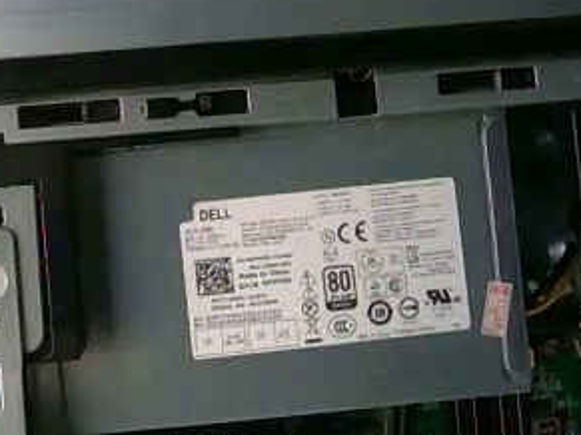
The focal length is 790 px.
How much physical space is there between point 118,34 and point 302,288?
0.199 m

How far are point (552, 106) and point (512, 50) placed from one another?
0.021 metres

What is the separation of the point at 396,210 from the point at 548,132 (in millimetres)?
193

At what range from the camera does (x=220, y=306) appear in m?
0.216

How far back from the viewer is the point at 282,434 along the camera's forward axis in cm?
35.3

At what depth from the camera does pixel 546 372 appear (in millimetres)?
382

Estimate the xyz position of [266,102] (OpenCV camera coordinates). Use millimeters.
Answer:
(-7, -30, 208)

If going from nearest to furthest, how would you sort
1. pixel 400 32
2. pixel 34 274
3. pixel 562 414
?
pixel 34 274 < pixel 400 32 < pixel 562 414

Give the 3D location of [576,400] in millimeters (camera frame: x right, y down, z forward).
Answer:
(128, 83, 388)

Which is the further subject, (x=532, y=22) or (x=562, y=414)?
(x=562, y=414)

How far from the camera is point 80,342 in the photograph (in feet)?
0.672

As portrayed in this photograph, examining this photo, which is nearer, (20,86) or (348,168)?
(20,86)

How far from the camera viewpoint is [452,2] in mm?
396

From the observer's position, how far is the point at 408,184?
0.741 feet

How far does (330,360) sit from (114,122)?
0.087 m

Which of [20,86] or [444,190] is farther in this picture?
[444,190]

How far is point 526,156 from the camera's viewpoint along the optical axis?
0.391 meters

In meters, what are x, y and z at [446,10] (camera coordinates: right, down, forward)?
(0.075, -0.101, 0.396)

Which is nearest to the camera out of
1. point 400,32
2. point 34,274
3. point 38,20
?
point 34,274

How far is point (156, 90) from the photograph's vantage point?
0.202 metres

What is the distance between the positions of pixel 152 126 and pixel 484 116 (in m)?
0.093

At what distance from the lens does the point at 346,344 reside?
22.3cm
